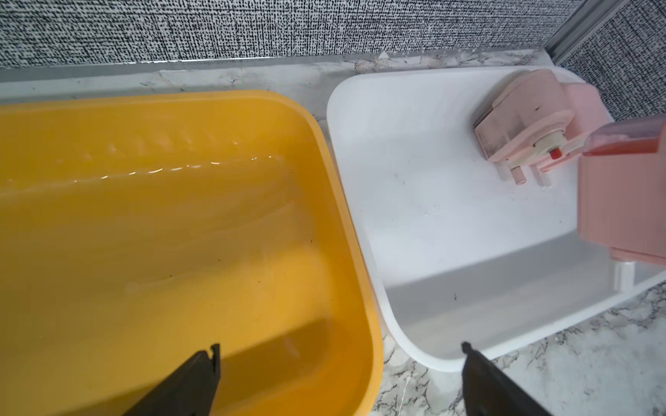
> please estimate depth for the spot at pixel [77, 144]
approximately 8.0 inches
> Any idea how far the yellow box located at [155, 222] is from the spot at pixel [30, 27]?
approximately 8.9 inches
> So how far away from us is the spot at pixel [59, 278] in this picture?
approximately 7.8 inches
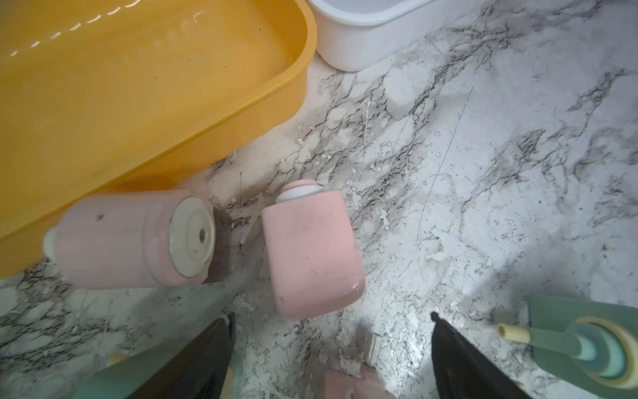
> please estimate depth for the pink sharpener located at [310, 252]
approximately 4.8 inches
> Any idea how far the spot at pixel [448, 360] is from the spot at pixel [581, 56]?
approximately 15.0 inches
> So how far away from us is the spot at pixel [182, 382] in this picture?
approximately 2.5 inches
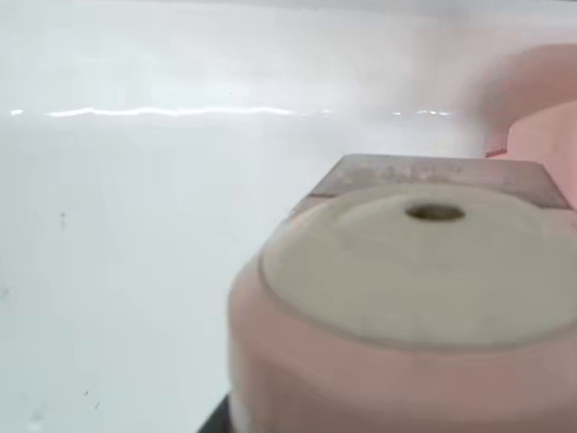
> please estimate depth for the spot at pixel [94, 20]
approximately 6.4 inches
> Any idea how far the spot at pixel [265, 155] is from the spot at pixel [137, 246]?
approximately 2.2 inches
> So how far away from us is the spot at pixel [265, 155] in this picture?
approximately 9.1 inches
